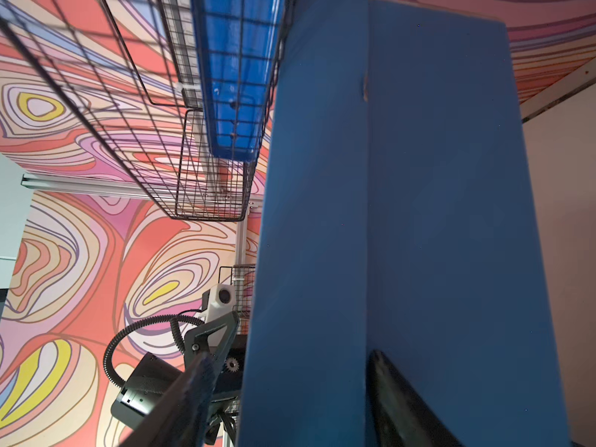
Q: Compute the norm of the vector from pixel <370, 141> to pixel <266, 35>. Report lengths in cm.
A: 6
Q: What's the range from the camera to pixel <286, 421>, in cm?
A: 8
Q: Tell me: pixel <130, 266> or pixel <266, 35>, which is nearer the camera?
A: pixel <266, 35>
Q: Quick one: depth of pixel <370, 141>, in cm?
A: 11
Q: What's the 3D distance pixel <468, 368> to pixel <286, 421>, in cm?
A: 7
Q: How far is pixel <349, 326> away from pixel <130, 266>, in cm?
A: 80
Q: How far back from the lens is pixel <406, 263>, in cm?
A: 10
